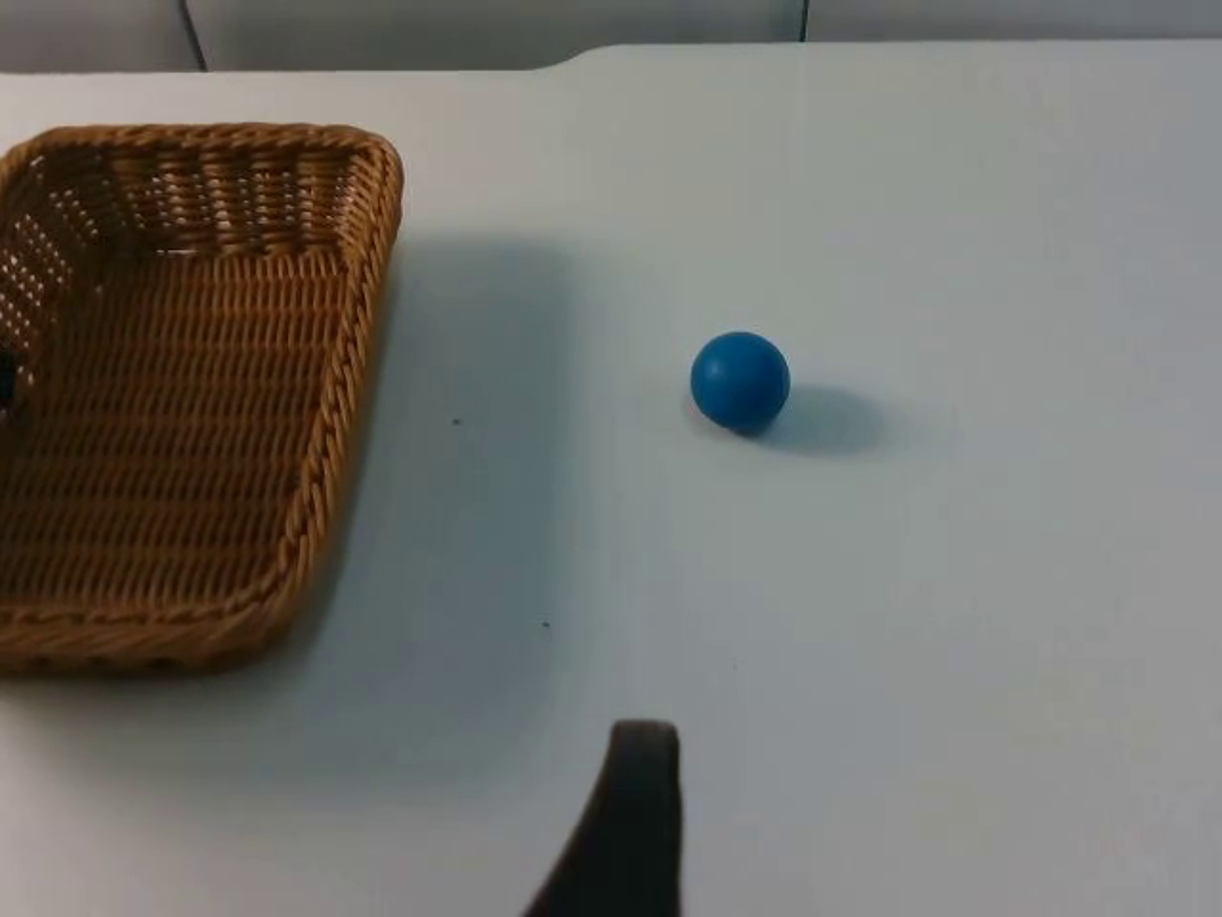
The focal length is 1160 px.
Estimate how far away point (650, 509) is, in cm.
50.0
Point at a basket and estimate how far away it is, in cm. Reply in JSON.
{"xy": [193, 272], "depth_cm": 59.8}
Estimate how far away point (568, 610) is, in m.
0.468
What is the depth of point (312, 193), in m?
0.582
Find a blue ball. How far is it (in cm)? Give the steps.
Pixel: (739, 371)
Endpoints: (705, 346), (774, 415)
Size in the image = √((774 - 705)² + (415 - 346)²) = 98 px
Physical size ≈ 4.3 cm
Depth = focal length × physical size / size in the image = 1160 × 4.3 / 98 = 50.9 cm
